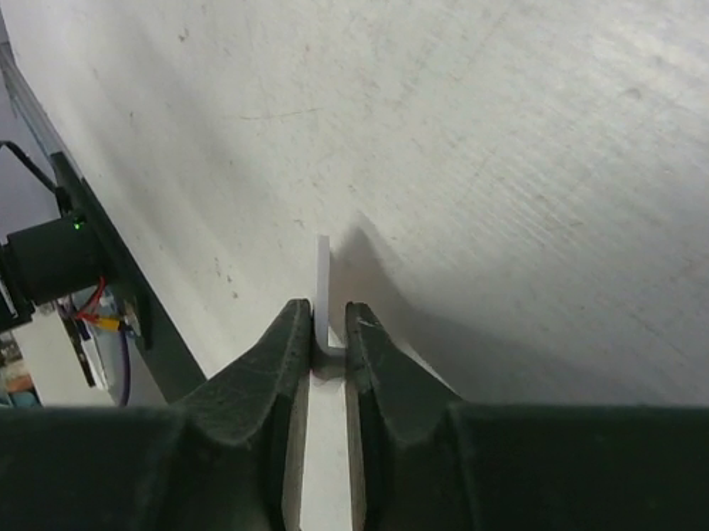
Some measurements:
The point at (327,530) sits 26 cm from the camera.
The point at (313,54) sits 14 cm from the camera.
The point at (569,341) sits 11 cm from the camera.
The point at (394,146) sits 13 cm from the camera.
